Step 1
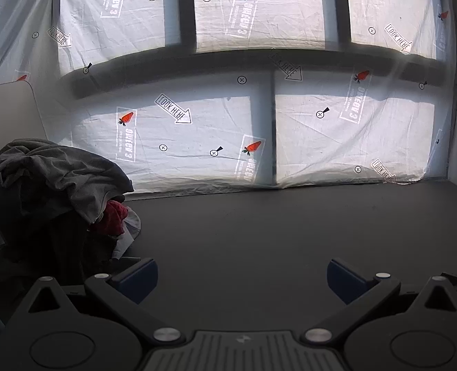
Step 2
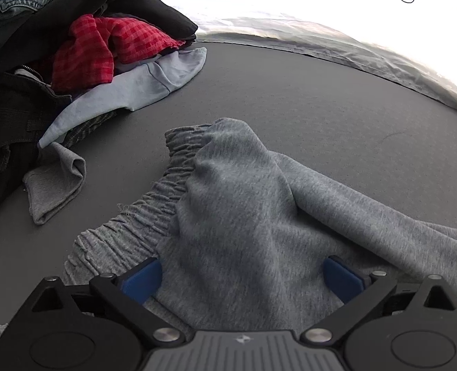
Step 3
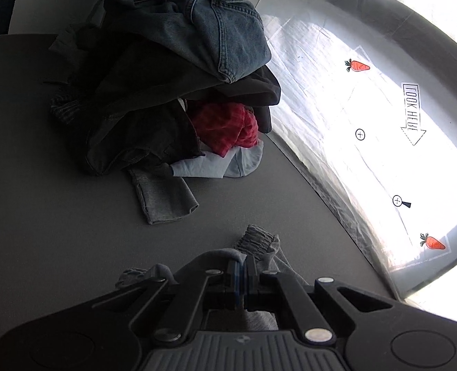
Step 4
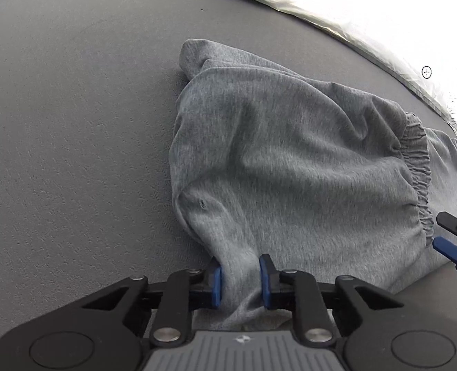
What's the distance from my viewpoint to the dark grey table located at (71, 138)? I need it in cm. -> 17.0
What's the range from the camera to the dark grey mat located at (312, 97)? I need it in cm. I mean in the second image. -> 29.3
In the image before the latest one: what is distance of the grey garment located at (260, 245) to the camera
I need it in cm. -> 38.1
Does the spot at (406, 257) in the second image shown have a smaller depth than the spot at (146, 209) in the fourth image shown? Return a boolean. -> True
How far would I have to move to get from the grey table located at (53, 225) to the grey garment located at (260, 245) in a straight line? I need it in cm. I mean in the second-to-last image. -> 29.6
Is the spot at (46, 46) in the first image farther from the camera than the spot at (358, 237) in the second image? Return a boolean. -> True
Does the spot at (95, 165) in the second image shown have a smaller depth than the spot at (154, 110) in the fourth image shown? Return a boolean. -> False
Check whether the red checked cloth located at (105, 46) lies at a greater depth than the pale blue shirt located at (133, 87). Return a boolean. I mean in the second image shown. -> False
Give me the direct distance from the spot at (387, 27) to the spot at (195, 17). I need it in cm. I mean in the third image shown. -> 50.6
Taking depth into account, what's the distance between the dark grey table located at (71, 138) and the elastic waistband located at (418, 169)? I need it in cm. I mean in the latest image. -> 30.7
